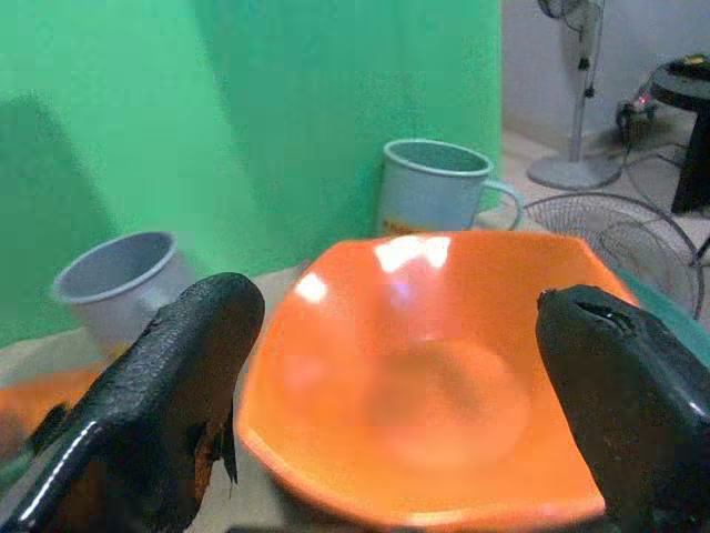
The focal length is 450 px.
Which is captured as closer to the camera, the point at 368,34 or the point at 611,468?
the point at 611,468

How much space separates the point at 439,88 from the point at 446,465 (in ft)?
0.91

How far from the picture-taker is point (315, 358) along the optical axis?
250 millimetres

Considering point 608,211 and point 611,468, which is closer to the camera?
point 611,468

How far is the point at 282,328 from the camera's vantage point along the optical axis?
0.807ft

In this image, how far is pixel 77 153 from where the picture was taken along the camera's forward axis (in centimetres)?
32.4

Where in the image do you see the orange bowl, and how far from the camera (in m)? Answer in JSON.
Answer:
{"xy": [427, 405], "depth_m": 0.254}

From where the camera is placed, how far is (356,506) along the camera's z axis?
152 mm

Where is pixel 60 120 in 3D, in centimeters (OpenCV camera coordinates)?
(-20.5, -9.8, 31.1)

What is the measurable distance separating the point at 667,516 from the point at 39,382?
1.266ft

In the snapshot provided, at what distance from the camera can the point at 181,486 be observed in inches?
2.59

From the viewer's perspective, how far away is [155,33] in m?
0.30

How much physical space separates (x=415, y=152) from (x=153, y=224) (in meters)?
0.22

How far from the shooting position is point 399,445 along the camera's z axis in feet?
0.77

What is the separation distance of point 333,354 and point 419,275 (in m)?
0.08

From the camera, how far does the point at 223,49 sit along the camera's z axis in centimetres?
31.3

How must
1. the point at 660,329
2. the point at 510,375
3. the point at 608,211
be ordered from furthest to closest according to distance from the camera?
the point at 608,211, the point at 510,375, the point at 660,329

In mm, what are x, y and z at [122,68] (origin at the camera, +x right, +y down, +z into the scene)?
(-159, -131, 305)
